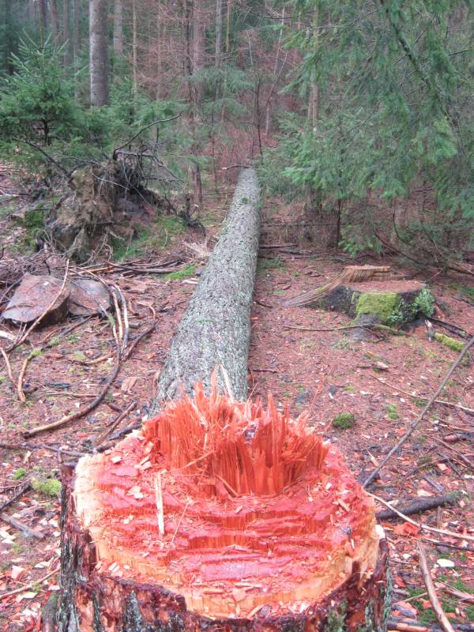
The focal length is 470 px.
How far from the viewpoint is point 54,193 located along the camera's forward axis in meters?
8.79

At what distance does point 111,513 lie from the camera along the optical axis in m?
1.45

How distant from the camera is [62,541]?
1651mm

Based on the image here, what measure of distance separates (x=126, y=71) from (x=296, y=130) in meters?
13.3

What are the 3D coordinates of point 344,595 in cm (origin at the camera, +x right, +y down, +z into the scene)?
(30, 77, 130)

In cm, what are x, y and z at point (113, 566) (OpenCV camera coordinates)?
(-35, 70, 132)

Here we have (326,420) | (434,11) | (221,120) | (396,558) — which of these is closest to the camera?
(396,558)

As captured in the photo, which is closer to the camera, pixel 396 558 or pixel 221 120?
pixel 396 558

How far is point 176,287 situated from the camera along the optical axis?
7.20m

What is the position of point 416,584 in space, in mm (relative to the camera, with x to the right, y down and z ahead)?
(950, 1422, 2492)

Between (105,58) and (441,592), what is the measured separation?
37.0ft

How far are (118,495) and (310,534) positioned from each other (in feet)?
1.99

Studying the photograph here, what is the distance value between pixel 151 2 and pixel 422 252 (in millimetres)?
14213

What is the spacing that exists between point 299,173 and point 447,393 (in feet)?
12.8

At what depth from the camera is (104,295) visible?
634 centimetres

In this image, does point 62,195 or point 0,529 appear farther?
point 62,195

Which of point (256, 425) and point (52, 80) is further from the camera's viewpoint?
point (52, 80)

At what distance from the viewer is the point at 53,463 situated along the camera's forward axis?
3.47m

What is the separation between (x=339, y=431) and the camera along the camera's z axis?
3.97 meters

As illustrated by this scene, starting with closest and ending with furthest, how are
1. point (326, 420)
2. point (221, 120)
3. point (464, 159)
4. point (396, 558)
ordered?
point (396, 558), point (326, 420), point (464, 159), point (221, 120)

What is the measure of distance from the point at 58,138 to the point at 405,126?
6.10m

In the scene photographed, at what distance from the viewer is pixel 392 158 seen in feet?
19.4

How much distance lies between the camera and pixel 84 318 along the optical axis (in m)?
5.96
